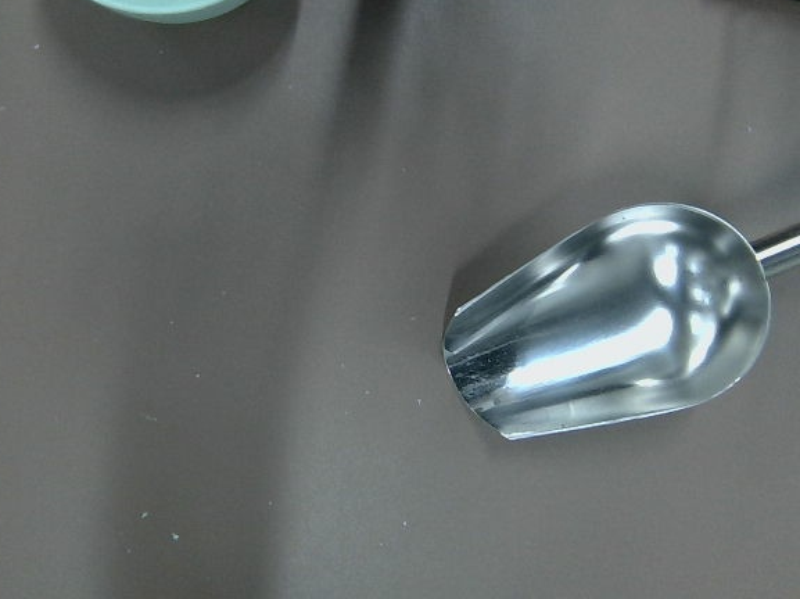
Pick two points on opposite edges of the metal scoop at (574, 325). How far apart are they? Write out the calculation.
True size ~ 15.1 cm
Opposite edges: (444, 355), (768, 283)
Size in pixels = sqrt((768 - 444)**2 + (355 - 283)**2) = 332 px
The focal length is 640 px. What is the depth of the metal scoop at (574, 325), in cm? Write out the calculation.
Distance = focal length * true size / size in pixels = 640 * 15.1 / 332 = 29.1 cm
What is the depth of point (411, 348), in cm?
33.2
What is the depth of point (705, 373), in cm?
29.9
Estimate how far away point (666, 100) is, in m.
0.334
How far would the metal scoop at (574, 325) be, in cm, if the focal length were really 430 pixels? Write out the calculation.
Distance = focal length * true size / size in pixels = 430 * 15.1 / 332 = 19.6 cm
